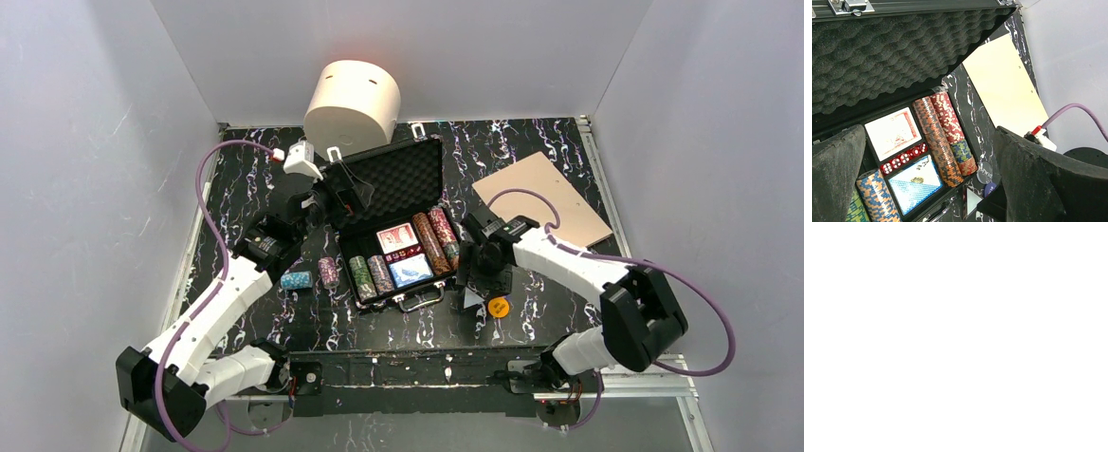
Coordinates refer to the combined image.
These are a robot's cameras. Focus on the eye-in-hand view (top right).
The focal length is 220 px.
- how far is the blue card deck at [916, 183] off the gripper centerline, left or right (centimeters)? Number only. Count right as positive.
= -2.4
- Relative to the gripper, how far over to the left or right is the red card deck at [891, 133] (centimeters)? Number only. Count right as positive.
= -6.8
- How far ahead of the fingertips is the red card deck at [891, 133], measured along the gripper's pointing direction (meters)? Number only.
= 0.117
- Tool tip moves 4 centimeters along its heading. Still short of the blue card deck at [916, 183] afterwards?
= Yes.
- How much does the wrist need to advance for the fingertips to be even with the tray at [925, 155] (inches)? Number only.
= 4.0
